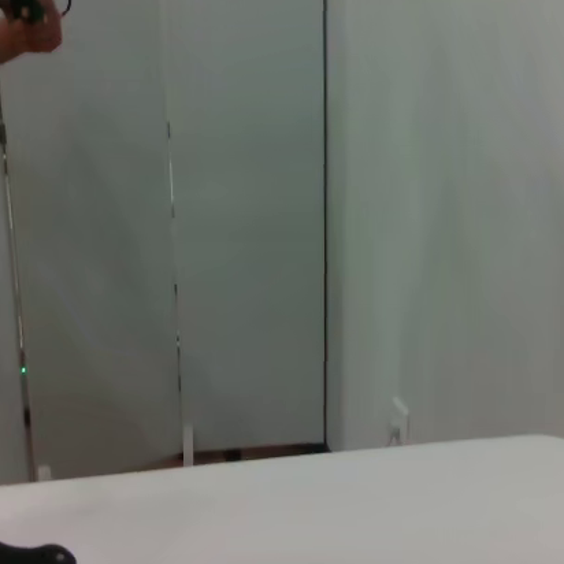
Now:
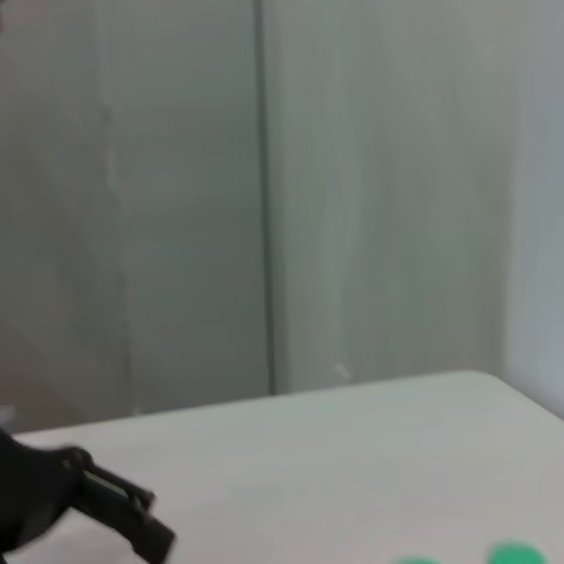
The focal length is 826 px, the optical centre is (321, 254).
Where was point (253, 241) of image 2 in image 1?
[312, 259]
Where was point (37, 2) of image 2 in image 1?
[102, 10]
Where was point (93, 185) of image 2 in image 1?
[152, 197]
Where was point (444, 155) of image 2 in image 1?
[520, 184]
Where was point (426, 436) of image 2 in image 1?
[495, 507]
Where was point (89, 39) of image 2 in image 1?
[153, 49]
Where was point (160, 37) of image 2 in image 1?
[224, 48]
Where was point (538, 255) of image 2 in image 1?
out of view
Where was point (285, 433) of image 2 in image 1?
[336, 494]
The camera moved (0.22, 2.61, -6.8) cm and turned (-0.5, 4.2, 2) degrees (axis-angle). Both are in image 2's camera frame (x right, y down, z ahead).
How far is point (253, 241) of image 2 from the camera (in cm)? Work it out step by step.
In image 1: (312, 259)
Lens distortion: small
Without the rotation = (312, 259) rotated by (0.5, -4.2, -2) degrees = (251, 253)
Shift in y = 253 - 241 = 12 px
Pixels from centre = 253 - 254 = -1 px
Depth = (focal length × move down - pixels from centre × move ahead) / shift = (826 × 2.61 - (-1) × (-6.8)) / 12 = (2155.86 - 6.8) / 12 = 2149.06 / 12 = 179.1 cm
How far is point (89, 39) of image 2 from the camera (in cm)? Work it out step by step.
In image 1: (153, 49)
Lens distortion: small
Without the rotation = (153, 49) rotated by (0.5, -4.2, -2) degrees = (81, 45)
Shift in x = 81 - 89 = -8 px, too small to triangulate
Depth ≈ 165.7 cm
